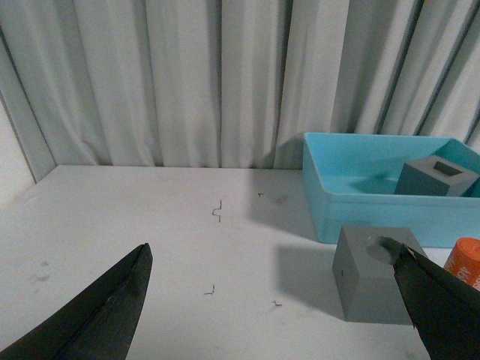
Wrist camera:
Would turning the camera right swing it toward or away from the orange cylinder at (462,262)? toward
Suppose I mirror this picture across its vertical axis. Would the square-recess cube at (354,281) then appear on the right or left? left
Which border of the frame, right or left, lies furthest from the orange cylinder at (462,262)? left
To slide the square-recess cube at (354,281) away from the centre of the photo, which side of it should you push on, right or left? left
